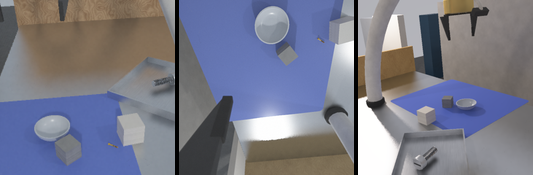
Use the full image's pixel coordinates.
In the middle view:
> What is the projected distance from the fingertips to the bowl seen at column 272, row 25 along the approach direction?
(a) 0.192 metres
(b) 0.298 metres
b
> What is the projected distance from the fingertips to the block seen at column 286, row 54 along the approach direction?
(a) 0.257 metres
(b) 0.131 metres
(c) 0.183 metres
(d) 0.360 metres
a
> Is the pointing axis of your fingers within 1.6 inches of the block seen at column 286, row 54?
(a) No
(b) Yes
a
